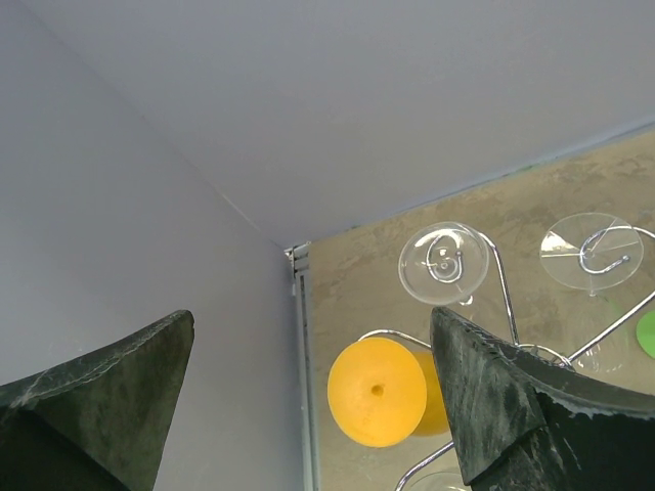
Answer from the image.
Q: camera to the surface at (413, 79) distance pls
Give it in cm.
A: 56.3 cm, roughly.
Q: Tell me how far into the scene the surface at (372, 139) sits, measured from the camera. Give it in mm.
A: The camera is 644 mm from the surface at (372, 139).
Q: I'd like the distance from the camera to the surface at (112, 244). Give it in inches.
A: Approximately 17.7 in.
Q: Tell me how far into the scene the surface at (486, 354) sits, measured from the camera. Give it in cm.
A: It's about 9.6 cm away.
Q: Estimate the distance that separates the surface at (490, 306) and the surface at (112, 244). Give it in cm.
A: Just about 53.1 cm.
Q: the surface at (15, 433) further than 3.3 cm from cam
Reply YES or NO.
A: YES
